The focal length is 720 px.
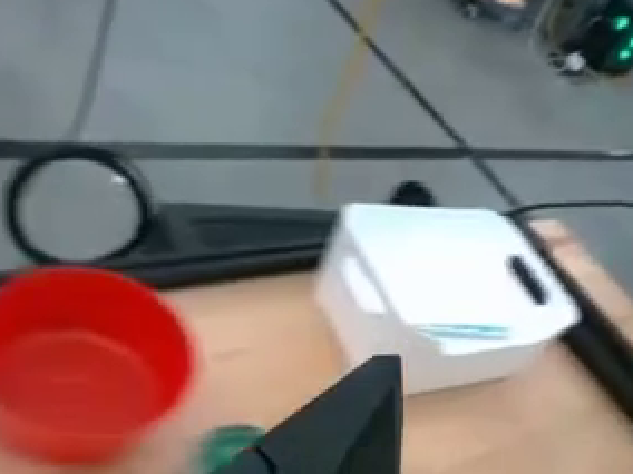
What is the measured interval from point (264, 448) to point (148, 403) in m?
0.408

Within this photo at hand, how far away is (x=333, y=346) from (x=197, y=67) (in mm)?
2223

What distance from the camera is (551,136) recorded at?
11.935 ft

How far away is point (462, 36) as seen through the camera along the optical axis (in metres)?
4.205

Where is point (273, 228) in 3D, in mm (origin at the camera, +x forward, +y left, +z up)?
(1115, 60, 13)

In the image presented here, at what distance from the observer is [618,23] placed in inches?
188.17

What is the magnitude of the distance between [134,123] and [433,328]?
1879 mm

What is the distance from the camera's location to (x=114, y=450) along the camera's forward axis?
1.356 feet

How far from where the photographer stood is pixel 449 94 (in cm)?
346.1

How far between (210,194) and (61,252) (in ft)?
1.697

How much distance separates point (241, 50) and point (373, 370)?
9.523 feet

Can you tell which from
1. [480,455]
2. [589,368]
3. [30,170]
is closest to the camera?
[480,455]

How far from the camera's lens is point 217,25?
9.740ft

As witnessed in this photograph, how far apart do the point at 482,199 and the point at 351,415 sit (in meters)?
2.819

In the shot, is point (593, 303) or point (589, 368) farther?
point (593, 303)

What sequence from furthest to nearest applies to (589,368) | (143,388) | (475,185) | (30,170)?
(475,185), (30,170), (589,368), (143,388)

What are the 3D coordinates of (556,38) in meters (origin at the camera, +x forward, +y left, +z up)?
(4.833, -1.659, 1.382)

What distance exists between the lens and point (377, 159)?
8.910 feet

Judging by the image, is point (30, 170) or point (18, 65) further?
point (18, 65)

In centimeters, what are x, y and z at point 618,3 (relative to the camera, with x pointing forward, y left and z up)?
(474.1, -208.1, 162.9)

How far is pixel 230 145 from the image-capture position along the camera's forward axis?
7.789 ft

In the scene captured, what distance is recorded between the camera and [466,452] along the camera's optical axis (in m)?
0.540

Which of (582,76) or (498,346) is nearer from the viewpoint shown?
(498,346)
